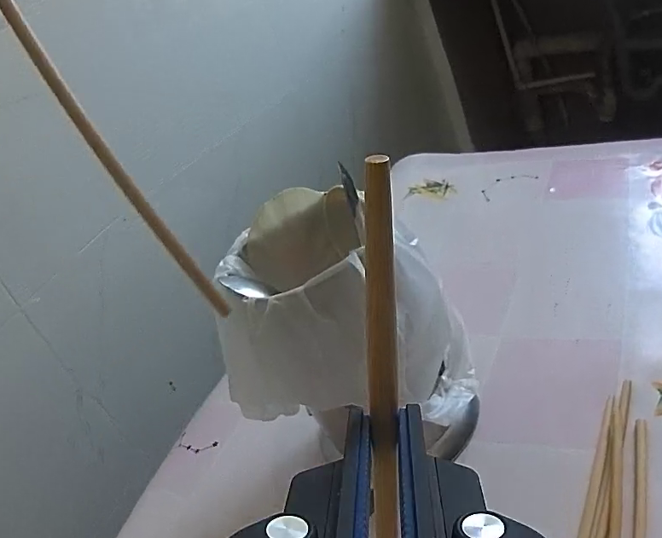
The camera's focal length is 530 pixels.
Between pixel (508, 241) and pixel (452, 405), the object deeper in the scene is pixel (508, 241).
The distance from the camera to pixel (372, 0) is 106.9 cm.
In this photo, of pixel (60, 179) and pixel (229, 18), the more distant one is pixel (229, 18).
The Euclidean distance from pixel (229, 18) to pixel (372, 0) measures 43.4 cm.
From the camera's viewpoint, the farther of pixel (119, 411) and pixel (554, 86) is pixel (554, 86).
